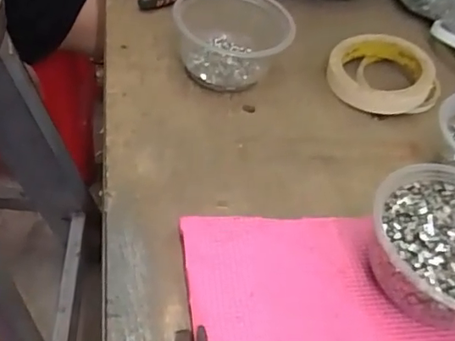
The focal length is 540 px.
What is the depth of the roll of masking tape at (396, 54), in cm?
55.6
